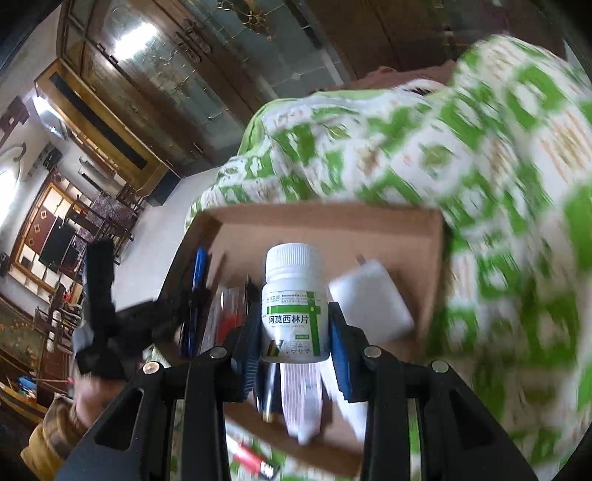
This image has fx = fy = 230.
Q: I'd like to know the width of the white pill bottle. Roughly is fine.
A: 0.03 meters
